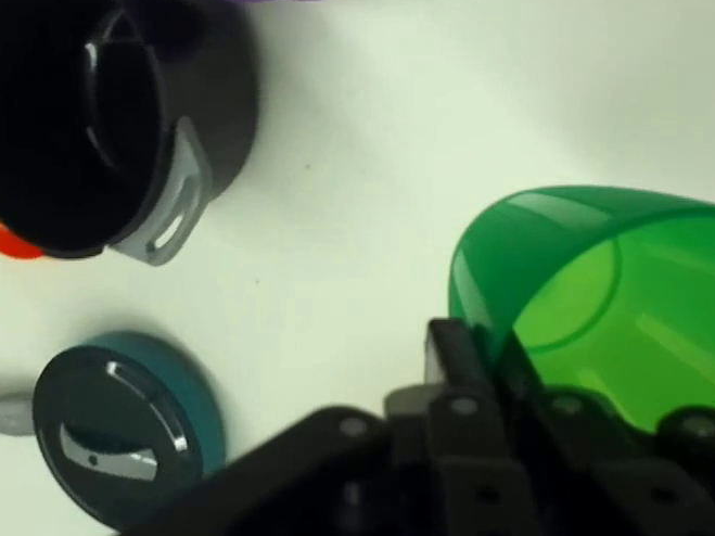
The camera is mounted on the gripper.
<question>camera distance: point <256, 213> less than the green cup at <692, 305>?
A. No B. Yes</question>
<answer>A. No</answer>
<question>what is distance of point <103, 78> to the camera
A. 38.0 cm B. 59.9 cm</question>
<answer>A. 38.0 cm</answer>
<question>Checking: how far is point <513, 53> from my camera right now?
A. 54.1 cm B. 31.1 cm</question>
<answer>B. 31.1 cm</answer>
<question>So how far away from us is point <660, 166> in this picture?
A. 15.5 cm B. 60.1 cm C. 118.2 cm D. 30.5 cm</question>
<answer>D. 30.5 cm</answer>
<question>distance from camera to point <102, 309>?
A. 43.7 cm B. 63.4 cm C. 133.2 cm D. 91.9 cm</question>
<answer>A. 43.7 cm</answer>
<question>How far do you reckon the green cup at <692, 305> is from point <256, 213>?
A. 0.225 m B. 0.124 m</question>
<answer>A. 0.225 m</answer>
